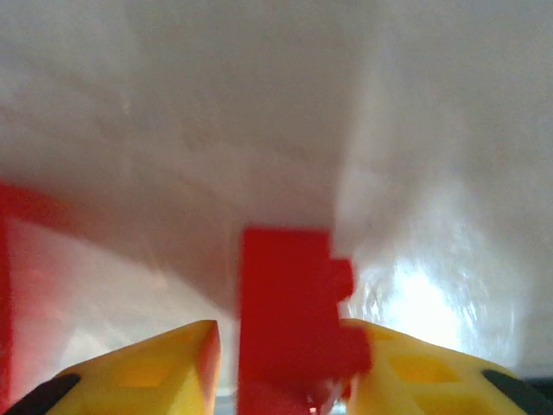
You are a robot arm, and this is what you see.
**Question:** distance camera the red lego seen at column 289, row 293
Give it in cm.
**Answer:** 7.6 centimetres

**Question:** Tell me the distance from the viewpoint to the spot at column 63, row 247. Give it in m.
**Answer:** 0.078 metres

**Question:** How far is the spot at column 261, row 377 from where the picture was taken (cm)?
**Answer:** 7.1 centimetres

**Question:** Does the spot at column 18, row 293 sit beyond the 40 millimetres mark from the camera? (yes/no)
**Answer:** yes

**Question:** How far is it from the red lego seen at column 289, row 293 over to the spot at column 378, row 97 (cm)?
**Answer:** 4.5 centimetres

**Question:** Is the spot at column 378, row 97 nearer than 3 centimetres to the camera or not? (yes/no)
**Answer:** no

